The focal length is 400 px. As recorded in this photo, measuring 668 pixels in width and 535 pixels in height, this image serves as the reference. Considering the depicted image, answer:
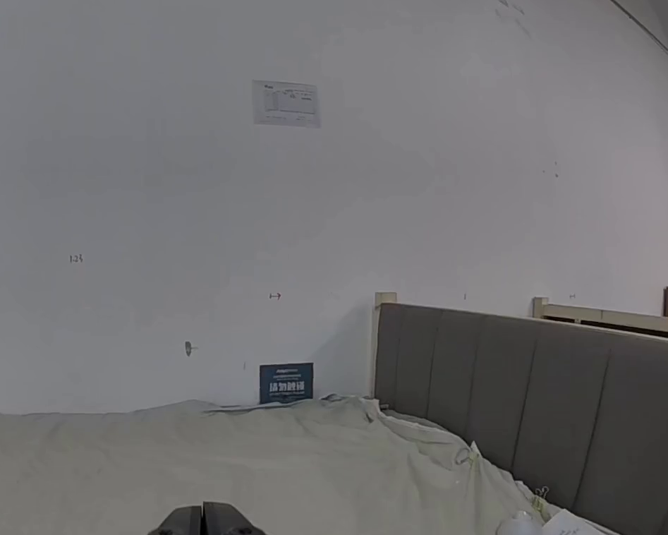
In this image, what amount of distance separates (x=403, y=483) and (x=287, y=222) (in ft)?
2.816

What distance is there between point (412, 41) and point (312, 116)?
61.5 centimetres

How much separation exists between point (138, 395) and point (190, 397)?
0.539 ft

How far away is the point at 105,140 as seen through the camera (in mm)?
1069

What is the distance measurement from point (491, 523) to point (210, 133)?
1228 millimetres

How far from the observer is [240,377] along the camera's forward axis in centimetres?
119.0

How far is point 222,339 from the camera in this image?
117.6cm

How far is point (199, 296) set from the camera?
115.7 cm

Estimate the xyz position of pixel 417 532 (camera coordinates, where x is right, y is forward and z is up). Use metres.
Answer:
(0.150, 0.508, -0.375)

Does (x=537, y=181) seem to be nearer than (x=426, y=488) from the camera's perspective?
No

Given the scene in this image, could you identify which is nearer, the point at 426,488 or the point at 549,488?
the point at 549,488

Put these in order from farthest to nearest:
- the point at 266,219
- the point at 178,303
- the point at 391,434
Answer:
the point at 266,219 > the point at 178,303 > the point at 391,434

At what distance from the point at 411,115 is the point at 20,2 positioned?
150.2 cm

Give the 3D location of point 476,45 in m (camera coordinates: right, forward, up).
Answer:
(0.711, 1.656, 1.010)

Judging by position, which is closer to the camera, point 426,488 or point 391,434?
point 426,488

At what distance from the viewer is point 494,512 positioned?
544 mm

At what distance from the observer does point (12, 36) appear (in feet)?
3.103

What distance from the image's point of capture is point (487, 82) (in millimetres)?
1655

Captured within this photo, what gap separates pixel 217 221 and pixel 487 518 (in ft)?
3.409

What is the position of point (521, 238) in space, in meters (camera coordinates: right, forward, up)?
(0.824, 1.675, 0.147)

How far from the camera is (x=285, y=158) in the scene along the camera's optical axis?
1285 mm

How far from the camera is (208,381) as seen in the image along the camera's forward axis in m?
1.150

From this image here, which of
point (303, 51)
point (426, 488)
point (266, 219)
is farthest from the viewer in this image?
point (303, 51)
